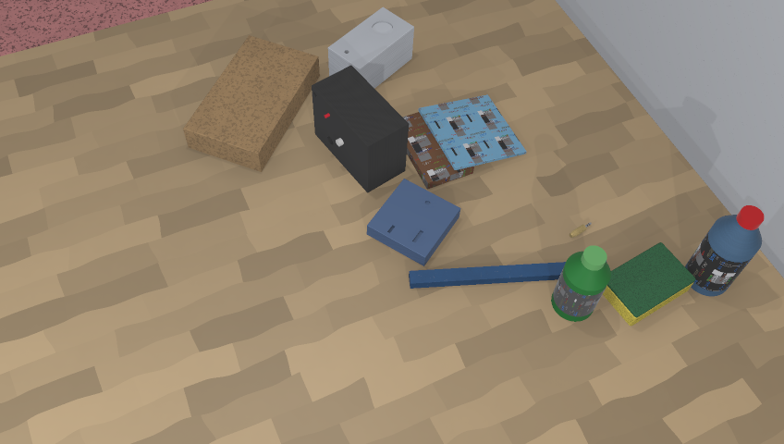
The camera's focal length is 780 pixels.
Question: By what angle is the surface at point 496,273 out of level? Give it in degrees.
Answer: 1°

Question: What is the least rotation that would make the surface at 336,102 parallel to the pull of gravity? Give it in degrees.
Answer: 90°

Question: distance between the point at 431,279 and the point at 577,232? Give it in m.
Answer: 0.236 meters

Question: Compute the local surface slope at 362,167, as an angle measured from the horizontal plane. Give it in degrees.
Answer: 90°

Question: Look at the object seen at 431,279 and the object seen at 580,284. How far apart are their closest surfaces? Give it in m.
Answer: 0.007 meters

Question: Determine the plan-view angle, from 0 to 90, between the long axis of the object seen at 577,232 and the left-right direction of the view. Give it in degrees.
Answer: 35°

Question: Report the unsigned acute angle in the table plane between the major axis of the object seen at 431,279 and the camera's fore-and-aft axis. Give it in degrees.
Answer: 82°

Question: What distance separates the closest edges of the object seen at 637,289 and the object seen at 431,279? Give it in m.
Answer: 0.005 meters

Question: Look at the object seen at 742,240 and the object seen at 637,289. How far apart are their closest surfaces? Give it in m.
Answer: 0.006 meters

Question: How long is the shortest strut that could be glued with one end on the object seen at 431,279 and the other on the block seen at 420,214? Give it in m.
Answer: 0.014 meters

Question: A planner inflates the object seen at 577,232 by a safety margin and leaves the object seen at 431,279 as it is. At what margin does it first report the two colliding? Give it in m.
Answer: 0.046 meters

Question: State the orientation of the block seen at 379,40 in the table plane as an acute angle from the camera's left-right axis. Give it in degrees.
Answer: 48°

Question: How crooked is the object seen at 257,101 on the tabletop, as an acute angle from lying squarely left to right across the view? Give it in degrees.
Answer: 69°

